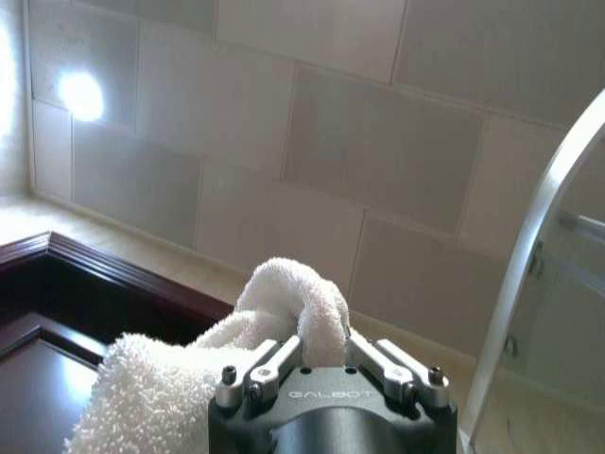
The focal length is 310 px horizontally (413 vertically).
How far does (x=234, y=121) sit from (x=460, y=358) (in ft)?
3.01

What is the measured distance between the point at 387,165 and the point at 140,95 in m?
0.88

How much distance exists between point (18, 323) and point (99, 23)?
0.78m

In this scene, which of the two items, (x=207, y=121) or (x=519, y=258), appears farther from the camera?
(x=207, y=121)

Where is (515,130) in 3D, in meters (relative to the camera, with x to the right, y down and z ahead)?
(0.565, -0.207, 0.824)

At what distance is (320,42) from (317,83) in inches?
3.49

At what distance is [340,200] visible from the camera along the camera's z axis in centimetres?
98.0

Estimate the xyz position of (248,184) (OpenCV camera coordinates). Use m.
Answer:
(-0.197, -0.121, 1.050)

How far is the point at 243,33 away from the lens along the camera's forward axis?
0.97 meters

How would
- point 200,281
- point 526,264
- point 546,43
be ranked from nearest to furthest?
point 526,264
point 546,43
point 200,281

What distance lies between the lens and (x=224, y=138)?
104.2cm

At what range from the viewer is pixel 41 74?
1188mm

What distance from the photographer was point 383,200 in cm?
94.6

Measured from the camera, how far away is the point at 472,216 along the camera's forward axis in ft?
2.91

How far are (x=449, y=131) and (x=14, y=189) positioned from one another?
64.80 inches

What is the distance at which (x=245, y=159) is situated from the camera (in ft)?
3.40

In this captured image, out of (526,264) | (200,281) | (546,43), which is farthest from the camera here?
(200,281)

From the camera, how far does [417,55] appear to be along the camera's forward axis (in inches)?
33.65

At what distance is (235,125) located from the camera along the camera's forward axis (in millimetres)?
1024

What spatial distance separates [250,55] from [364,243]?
574mm

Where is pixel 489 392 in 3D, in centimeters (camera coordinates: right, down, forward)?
(38.4, 25.1, 64.1)

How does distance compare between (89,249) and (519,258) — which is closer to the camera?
(519,258)
